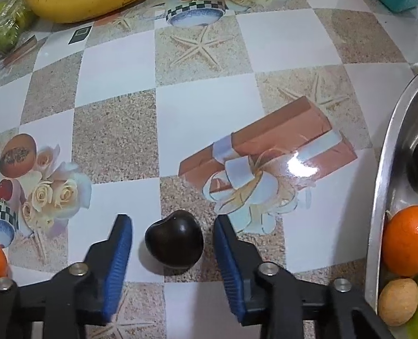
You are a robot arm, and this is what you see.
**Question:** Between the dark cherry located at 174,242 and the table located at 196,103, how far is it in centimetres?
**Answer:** 8.5

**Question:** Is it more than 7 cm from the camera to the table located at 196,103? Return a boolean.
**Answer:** True

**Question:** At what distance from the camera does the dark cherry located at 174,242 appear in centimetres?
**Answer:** 11.2

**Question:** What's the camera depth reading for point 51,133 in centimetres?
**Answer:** 16.5

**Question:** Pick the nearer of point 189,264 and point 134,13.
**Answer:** point 189,264

